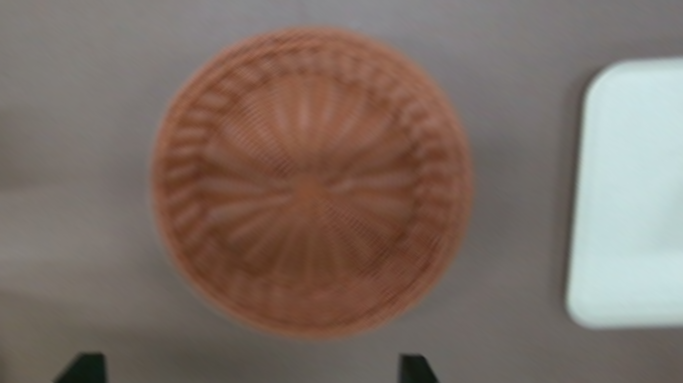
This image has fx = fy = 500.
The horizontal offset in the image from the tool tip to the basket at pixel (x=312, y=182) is 33 millimeters to the right.
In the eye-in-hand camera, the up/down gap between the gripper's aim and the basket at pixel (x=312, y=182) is 18 millimeters up.
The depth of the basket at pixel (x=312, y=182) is 491 millimeters.
